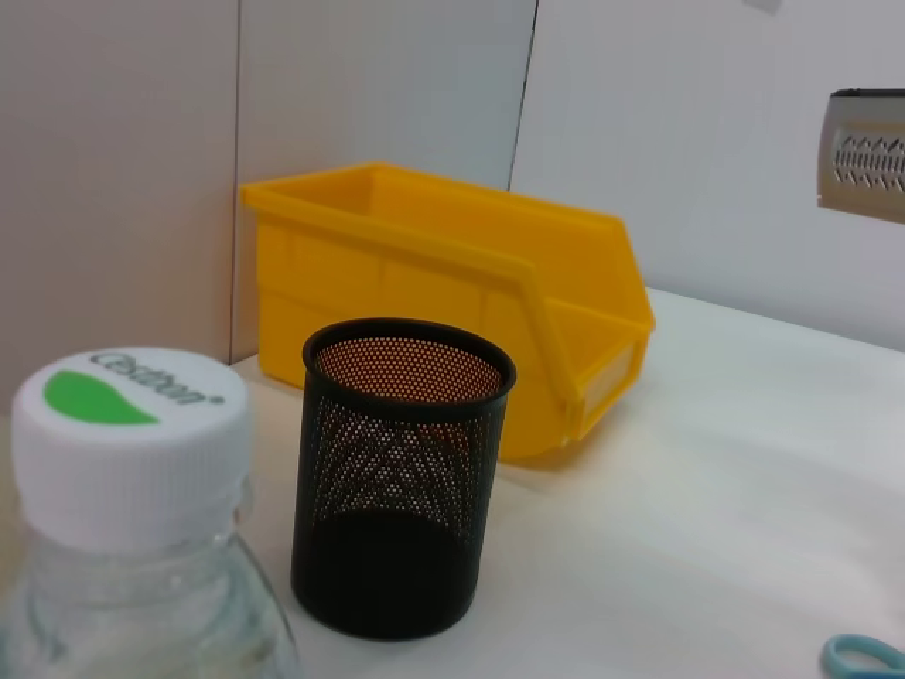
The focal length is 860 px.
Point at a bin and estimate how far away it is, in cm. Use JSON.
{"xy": [375, 239], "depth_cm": 45.0}
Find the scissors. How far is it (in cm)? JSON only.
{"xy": [868, 647], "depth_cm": 35.7}
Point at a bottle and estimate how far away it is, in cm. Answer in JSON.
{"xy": [139, 586], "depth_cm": 12.0}
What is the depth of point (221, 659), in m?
0.13
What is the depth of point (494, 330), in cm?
43.2
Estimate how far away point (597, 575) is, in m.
0.39
